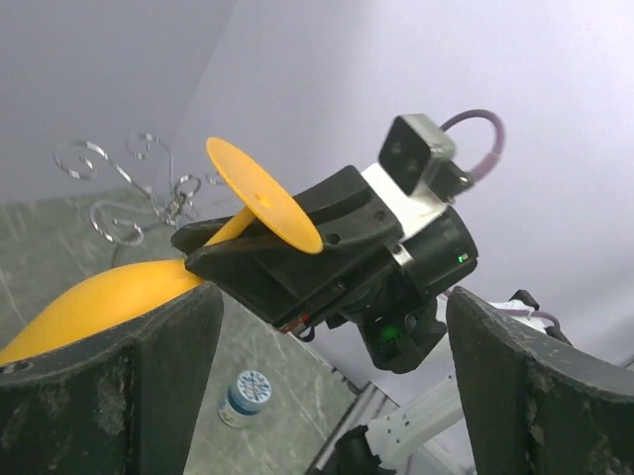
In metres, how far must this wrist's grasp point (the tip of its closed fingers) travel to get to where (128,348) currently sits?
0.07

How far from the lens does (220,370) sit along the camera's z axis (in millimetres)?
763

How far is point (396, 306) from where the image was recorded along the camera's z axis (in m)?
0.36

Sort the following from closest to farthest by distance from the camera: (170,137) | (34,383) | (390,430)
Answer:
(34,383) → (390,430) → (170,137)

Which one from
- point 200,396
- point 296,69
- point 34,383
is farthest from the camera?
point 296,69

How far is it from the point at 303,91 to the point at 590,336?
2.303 ft

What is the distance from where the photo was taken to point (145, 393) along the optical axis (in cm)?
9.5

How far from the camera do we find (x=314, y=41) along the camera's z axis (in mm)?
823

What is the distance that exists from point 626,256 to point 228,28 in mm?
867

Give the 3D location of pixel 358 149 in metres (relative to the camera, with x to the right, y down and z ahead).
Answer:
(0.082, -0.170, 0.829)

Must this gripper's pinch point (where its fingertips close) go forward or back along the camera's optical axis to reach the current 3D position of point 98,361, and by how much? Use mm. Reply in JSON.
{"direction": "back", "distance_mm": 67}

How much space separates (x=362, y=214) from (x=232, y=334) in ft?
2.14

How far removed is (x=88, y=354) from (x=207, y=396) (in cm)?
68.0

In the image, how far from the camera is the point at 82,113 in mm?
803

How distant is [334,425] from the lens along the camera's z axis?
2.616 ft

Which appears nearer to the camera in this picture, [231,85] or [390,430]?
[390,430]

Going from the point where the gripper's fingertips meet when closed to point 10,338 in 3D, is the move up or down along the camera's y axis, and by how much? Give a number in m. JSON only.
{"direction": "down", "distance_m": 0.123}

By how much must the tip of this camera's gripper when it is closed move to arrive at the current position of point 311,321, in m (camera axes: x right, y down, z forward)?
(-0.009, 0.033, 0.116)

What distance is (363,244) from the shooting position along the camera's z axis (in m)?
0.25

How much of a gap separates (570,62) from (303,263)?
0.64 meters

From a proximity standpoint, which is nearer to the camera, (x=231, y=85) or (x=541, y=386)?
(x=541, y=386)

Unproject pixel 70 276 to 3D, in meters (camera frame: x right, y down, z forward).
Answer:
(-0.417, 0.067, 0.756)

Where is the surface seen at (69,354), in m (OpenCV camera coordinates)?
(-0.048, 0.023, 0.087)

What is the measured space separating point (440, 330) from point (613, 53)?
54.5cm

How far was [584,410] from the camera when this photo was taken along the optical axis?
0.190 feet

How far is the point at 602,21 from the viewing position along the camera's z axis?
608 mm
